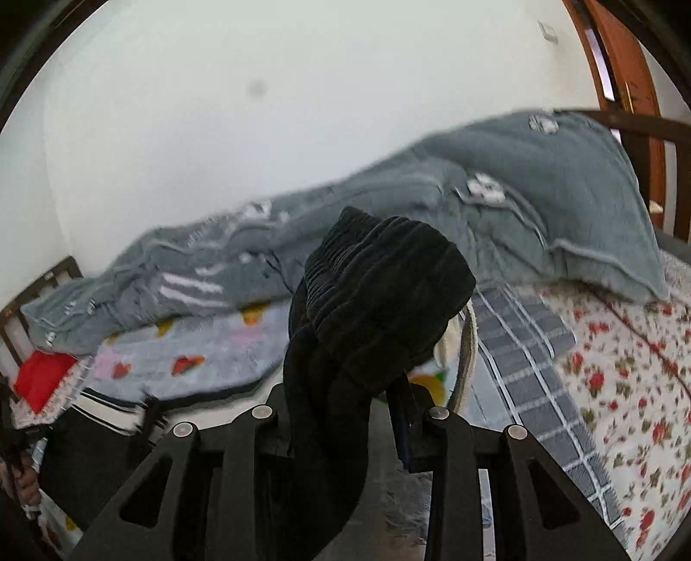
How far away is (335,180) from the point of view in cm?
65.1

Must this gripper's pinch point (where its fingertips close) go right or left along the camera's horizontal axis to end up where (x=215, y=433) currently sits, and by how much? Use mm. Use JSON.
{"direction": "left", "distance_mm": 44}

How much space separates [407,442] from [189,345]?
49.3 centimetres

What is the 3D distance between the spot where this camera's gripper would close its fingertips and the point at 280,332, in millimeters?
311

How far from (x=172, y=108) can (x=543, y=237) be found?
98.0 centimetres

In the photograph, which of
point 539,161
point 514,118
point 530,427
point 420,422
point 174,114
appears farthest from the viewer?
point 174,114

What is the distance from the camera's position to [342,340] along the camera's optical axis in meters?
0.086

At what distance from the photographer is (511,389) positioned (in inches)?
8.33

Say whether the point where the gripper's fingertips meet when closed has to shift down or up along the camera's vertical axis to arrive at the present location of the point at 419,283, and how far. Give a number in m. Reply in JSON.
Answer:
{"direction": "up", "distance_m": 0.040}

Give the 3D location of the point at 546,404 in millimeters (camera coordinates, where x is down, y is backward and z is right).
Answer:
(102, -182, 181)

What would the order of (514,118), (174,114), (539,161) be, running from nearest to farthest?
(539,161) < (514,118) < (174,114)

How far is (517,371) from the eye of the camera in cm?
22.7

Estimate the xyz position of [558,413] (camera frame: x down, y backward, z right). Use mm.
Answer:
(108, -169, 189)

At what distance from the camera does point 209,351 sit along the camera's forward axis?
1.358 feet

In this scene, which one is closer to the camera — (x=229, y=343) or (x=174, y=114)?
(x=229, y=343)

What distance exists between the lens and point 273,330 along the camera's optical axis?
0.427 m

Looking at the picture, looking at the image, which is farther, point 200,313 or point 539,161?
point 200,313

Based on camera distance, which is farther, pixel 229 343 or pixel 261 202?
pixel 261 202

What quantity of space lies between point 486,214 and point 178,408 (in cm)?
53.6

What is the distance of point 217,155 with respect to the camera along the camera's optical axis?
609 millimetres

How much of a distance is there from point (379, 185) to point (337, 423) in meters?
0.367

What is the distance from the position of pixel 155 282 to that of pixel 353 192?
45.8cm

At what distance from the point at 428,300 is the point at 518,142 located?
1.602ft

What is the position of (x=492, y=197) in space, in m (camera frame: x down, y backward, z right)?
(-0.158, -0.371, 0.233)

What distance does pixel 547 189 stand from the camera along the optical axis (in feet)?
1.005

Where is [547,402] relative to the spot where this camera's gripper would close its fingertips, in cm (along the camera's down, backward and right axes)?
(6.4, -5.4, 18.3)

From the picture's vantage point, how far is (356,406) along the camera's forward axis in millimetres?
86
